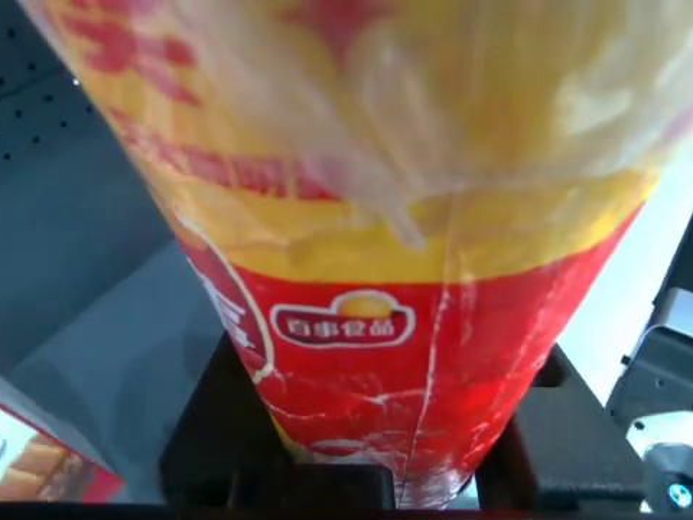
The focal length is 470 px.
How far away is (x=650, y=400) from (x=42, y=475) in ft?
1.459

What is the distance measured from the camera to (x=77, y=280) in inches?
11.78

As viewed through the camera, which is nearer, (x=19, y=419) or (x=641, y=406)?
(x=19, y=419)

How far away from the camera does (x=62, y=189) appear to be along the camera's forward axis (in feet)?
1.151

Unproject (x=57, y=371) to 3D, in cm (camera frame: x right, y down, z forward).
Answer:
(-16.2, 6.3, 25.9)

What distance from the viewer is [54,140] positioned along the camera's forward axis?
36.9 cm

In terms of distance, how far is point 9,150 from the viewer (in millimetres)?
346

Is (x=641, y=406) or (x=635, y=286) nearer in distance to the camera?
(x=641, y=406)

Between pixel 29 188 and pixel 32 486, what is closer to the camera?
pixel 32 486

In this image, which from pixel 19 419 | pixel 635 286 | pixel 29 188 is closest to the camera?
pixel 19 419

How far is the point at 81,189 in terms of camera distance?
35.2cm

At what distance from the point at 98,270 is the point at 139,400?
0.101 meters

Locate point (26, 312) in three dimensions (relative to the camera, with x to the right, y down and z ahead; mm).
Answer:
(-198, 33, 285)

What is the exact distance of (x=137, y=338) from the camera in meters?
0.271

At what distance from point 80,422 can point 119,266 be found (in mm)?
104

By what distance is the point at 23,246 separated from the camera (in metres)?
0.316

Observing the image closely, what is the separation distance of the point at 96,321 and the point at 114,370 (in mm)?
37

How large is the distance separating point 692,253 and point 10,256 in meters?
0.613

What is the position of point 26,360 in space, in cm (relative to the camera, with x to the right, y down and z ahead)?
(-18.3, 5.7, 26.3)

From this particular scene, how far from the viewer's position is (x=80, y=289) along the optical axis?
29.5cm

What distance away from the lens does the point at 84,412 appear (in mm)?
244

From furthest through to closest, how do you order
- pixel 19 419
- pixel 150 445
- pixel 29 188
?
pixel 29 188, pixel 150 445, pixel 19 419

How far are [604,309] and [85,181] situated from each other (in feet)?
1.613
